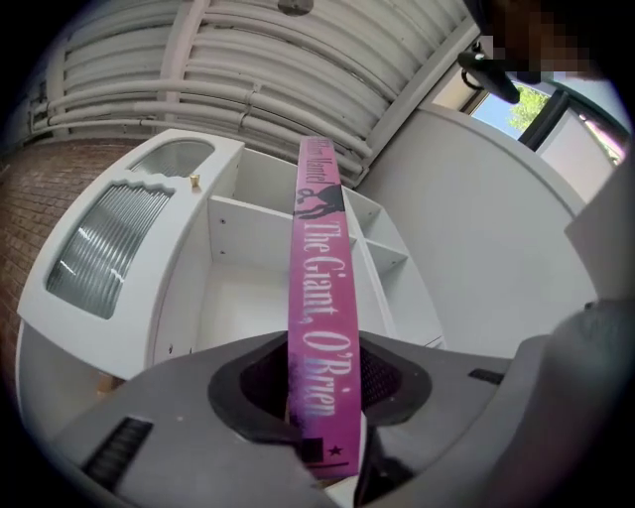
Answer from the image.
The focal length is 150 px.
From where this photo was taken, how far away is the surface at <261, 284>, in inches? around 18.7 in
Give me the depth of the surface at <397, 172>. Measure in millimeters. around 1071 mm
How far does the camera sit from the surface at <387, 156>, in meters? around 1.183 m
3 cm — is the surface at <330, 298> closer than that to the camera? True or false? false
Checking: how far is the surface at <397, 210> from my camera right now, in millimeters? around 1043 mm
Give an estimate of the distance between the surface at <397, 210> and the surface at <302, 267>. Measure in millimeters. around 1179 mm
